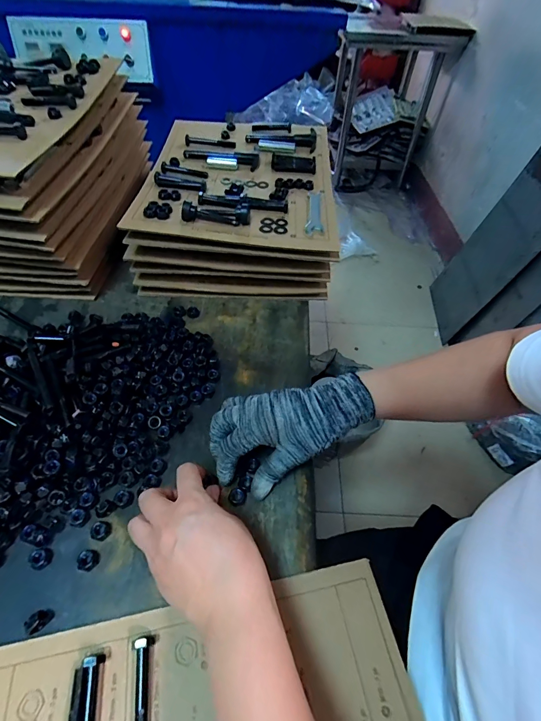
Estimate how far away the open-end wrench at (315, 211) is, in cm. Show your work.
Edges: (311, 191), (311, 235)
Actual span parallel to the image plane ≈ 6.6 cm
Span in the image = 235 - 191 = 44 px
Focal length ≈ 340 px
Depth = focal length * actual span / span in the image = 340 * 6.6 / 44 = 51.0 cm
